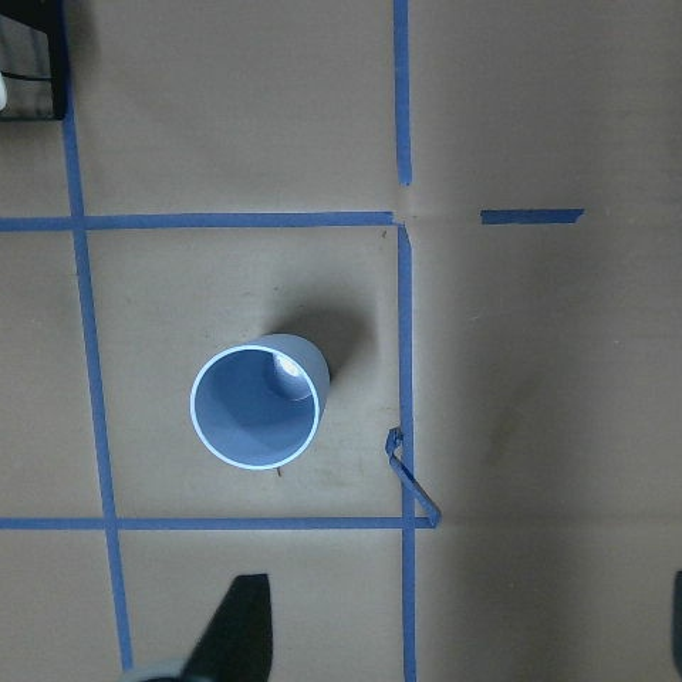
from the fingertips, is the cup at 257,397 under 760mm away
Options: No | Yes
Yes
